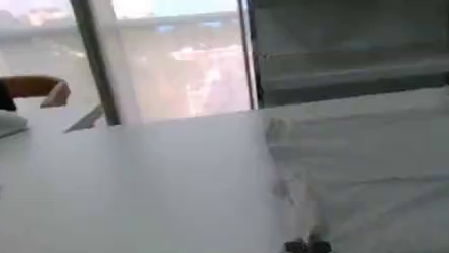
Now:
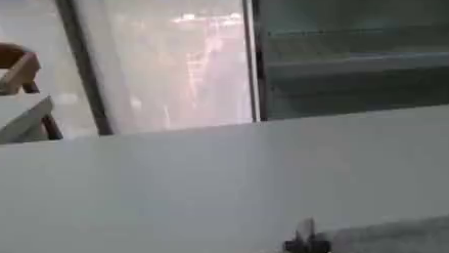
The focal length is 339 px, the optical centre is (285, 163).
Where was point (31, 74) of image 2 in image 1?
[63, 99]
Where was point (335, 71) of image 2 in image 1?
[322, 83]
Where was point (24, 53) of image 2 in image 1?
[57, 82]
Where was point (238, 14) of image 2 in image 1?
[236, 45]
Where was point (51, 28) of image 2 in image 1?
[77, 60]
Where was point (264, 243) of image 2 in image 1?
[265, 160]
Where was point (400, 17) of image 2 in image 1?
[378, 39]
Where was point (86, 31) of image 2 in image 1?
[107, 62]
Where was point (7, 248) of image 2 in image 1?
[116, 170]
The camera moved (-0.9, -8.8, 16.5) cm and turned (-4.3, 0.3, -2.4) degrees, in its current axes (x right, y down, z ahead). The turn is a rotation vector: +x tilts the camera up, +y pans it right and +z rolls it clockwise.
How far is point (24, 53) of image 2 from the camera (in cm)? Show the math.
Match in image 1: (57, 82)
Lens distortion: small
Corrected for the turn = (57, 82) rotated by (4.3, -0.3, 2.4) degrees = (54, 44)
Shift in x = 54 - 24 = 30 px
Pixels from centre = 54 - 285 = -231 px
Depth = (focal length * move right - pixels from centre * move ahead) / shift = (339 * (-0.9) - (-231) * 16.5) / 30 = (-305.1 - (-3811.5)) / 30 = 3506.4 / 30 = 116.9 cm
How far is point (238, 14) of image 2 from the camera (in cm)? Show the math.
Match in image 1: (236, 45)
Lens distortion: small
Corrected for the turn = (236, 45) rotated by (4.3, -0.3, 2.4) degrees = (238, 13)
Shift in y = 13 - 14 = -1 px, too small to triangulate
Estimated depth: about 135.7 cm
